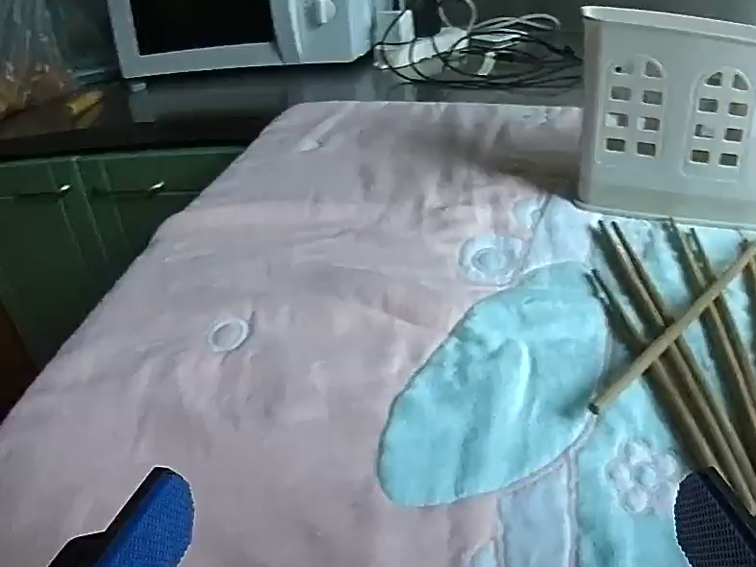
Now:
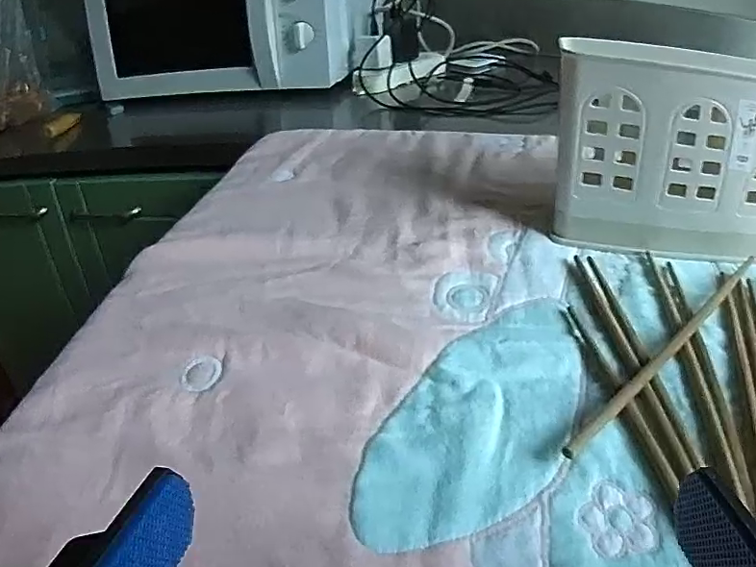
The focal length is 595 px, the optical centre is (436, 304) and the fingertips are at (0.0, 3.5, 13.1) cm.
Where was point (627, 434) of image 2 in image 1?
[653, 392]
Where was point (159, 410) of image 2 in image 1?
[186, 370]
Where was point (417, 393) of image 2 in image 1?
[444, 351]
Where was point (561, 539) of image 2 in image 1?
[587, 494]
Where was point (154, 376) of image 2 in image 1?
[181, 338]
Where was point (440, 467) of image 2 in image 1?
[467, 423]
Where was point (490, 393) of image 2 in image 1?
[516, 351]
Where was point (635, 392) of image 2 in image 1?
[660, 352]
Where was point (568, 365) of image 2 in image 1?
[594, 326]
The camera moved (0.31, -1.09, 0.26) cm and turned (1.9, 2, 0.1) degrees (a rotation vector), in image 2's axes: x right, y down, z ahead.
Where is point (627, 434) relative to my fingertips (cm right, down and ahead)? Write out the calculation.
In image 1: (653, 392)
Lens distortion: too large to triangulate
Depth by eye ≈ 28.0 cm
Right of the camera ≈ 9.5 cm
Down from the camera ≈ 6.4 cm
From the fingertips = (right, down, depth) - fingertips = (9.5, 6.4, 28.0) - (0.0, 3.5, 13.1) = (9.5, 2.9, 14.9) cm
If I closed now, would that point be between the fingertips? no
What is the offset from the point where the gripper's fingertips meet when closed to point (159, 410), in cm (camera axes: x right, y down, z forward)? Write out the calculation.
In image 1: (186, 370)
Lens distortion: too large to triangulate
Depth by eye ≈ 29.3 cm
Right of the camera ≈ -15.0 cm
Down from the camera ≈ 5.7 cm
From the fingertips = (right, down, depth) - fingertips = (-15.0, 5.7, 29.3) - (0.0, 3.5, 13.1) = (-15.0, 2.2, 16.2) cm
If I closed now, would that point be between the fingertips? no
